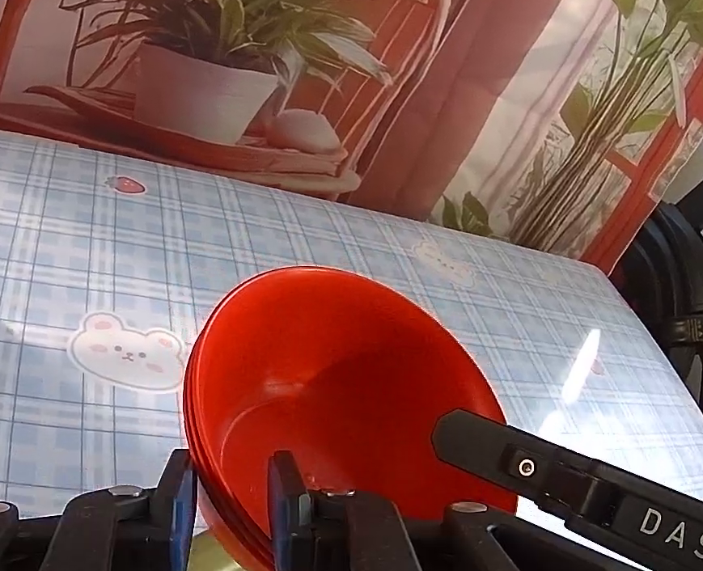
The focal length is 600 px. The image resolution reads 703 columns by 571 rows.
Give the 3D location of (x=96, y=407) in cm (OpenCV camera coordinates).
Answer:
(-12.8, 6.2, 28.4)

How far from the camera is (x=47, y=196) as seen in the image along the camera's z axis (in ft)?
1.268

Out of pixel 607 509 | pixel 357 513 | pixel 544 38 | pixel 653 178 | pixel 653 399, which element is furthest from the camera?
pixel 653 178

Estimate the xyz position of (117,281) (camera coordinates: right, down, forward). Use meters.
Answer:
(-0.145, -0.004, 0.357)

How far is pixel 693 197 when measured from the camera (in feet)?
3.062

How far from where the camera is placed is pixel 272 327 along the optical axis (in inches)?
7.75

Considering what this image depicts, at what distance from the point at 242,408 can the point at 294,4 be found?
17.63 inches

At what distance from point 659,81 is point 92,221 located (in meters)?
0.726

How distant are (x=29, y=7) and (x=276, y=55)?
237 mm

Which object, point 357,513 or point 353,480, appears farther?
point 353,480

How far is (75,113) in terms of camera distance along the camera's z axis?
529 mm

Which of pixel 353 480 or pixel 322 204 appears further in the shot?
pixel 322 204

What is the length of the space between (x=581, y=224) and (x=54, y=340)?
29.81 inches

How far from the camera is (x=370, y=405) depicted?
21.4 cm

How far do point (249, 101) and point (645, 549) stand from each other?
545mm

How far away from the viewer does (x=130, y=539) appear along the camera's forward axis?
8.8 centimetres

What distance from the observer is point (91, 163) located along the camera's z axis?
17.44 inches

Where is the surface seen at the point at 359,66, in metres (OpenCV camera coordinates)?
(0.015, -0.224, 0.597)

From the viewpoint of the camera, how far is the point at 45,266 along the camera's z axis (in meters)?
0.337

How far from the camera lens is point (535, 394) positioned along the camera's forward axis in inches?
18.73

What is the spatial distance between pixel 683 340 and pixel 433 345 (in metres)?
0.865

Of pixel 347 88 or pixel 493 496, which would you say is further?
pixel 347 88

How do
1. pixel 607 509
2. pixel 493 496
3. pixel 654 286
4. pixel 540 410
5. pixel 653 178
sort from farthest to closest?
pixel 654 286
pixel 653 178
pixel 540 410
pixel 493 496
pixel 607 509
